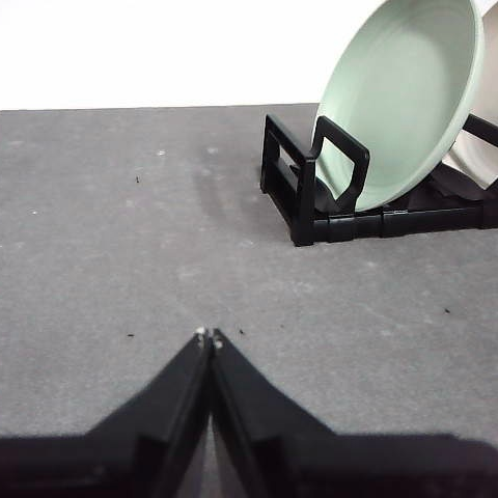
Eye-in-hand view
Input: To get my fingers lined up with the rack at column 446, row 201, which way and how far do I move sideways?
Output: Right by 0.228 m.
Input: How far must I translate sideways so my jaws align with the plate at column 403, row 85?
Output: Right by 0.172 m.
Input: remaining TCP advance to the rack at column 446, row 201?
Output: 0.327 m.
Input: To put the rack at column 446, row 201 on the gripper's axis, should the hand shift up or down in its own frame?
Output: Down.
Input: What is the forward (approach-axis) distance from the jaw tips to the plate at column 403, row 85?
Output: 0.330 m.
